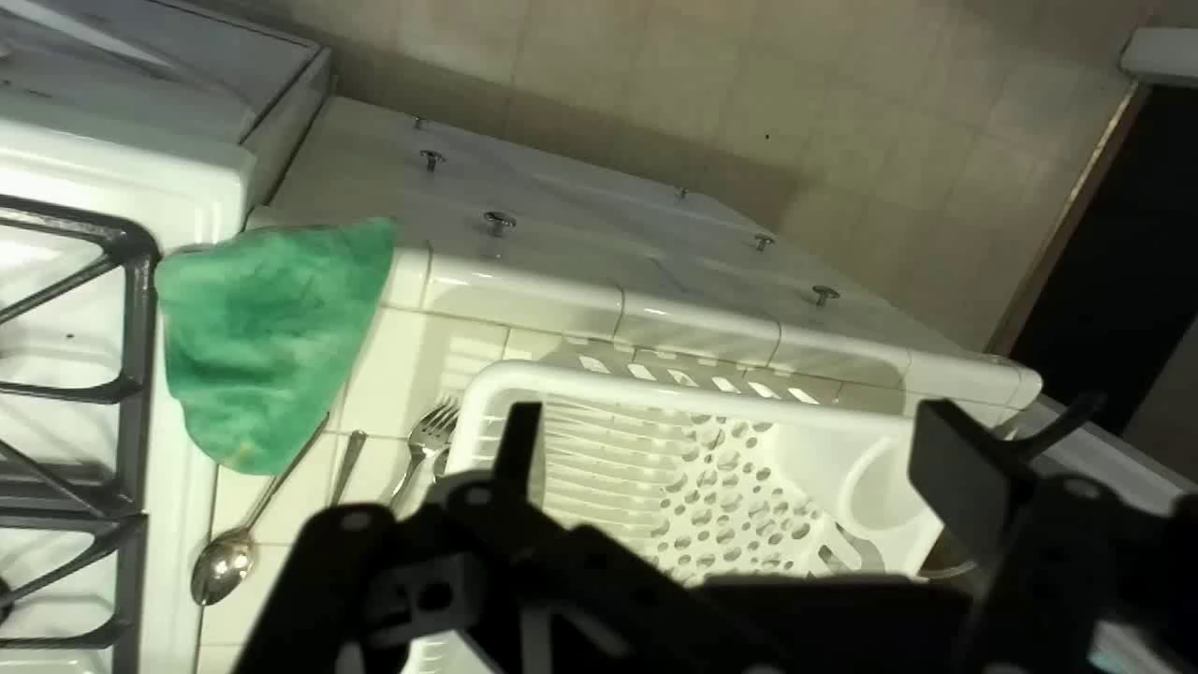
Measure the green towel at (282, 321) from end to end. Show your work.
Real size ≈ 16.7 cm
Endpoints: (273, 229), (296, 453)
Size in pixels = √((296 - 273)² + (453 - 229)²) = 225 px
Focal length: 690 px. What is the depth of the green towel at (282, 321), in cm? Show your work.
Distance = focal length × real size / size in pixels = 690 × 16.7 / 225 = 51.2 cm
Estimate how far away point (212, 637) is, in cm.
58.9
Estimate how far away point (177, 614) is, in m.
0.573
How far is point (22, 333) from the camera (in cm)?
47.5
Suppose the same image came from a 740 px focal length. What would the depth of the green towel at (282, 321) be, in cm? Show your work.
Distance = focal length × real size / size in pixels = 740 × 16.7 / 225 = 54.9 cm
